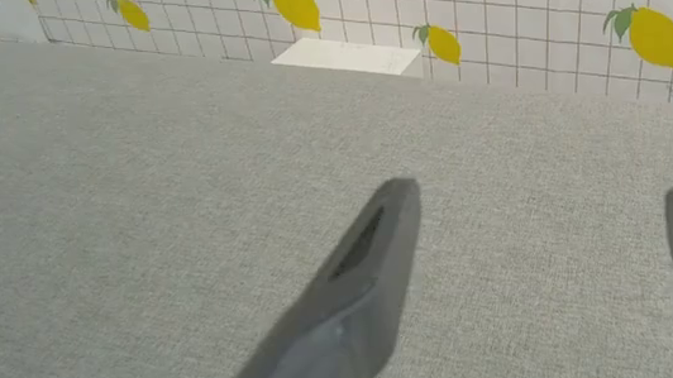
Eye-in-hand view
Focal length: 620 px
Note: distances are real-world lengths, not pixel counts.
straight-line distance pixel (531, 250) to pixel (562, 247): 1.5 cm
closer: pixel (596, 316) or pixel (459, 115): pixel (596, 316)
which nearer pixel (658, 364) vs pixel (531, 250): pixel (658, 364)
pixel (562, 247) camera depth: 28.8 cm
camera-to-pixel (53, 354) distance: 30.3 cm
